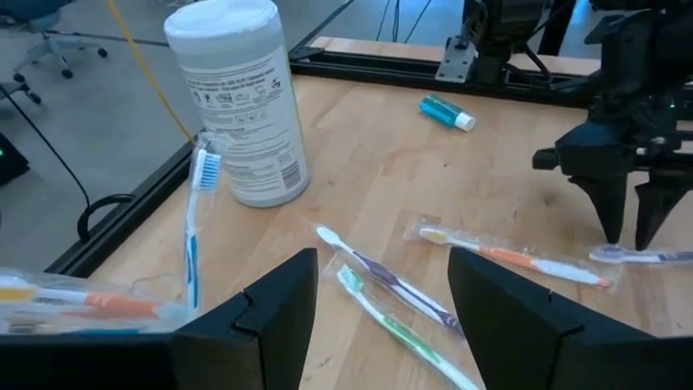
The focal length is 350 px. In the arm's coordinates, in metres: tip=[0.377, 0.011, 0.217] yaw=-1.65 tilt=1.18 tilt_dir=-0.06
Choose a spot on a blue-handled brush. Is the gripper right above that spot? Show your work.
Blue-handled brush: at (208, 161)
Going straight down, the gripper lands: below the picture
Gap right in the picture ≈ -0.113 m
Gap up in the picture ≈ 0.131 m
Picture right, in the arm's axes = (cos(yaw), sin(yaw)) = (cos(-1.65), sin(-1.65)) = (-0.079, -0.997)
Picture up, in the arm's axes = (-sin(yaw), cos(yaw)) = (0.997, -0.079)
Move = gap right · picture right + gap up · picture up = -0.113 · (-0.079, -0.997) + 0.131 · (0.997, -0.079) = (0.140, 0.102) m
Goal = tip + move = (0.377, 0.011) + (0.140, 0.102) = (0.517, 0.113) m
Length of the move = √(0.140² + 0.102²) = 0.173 m
Lined up (within 0.02 m)? 0.173 ≥ 0.02, so no
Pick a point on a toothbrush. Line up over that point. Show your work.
Toothbrush: at (403, 288)
Going straight down, the gripper lands: below the picture
Gap right in the picture ≈ 0.032 m
Gap up in the picture ≈ 0.121 m
Picture right, in the arm's axes = (cos(yaw), sin(yaw)) = (cos(-1.65), sin(-1.65)) = (-0.079, -0.997)
Picture up, in the arm's axes = (-sin(yaw), cos(yaw)) = (0.997, -0.079)
Move = gap right · picture right + gap up · picture up = 0.032 · (-0.079, -0.997) + 0.121 · (0.997, -0.079) = (0.118, -0.041) m
Goal = tip + move = (0.377, 0.011) + (0.118, -0.041) = (0.495, -0.030) m
Length of the move = √(0.118² + (-0.041)²) = 0.125 m
Lined up before the move (within 0.02 m)? 0.125 ≥ 0.02, so no
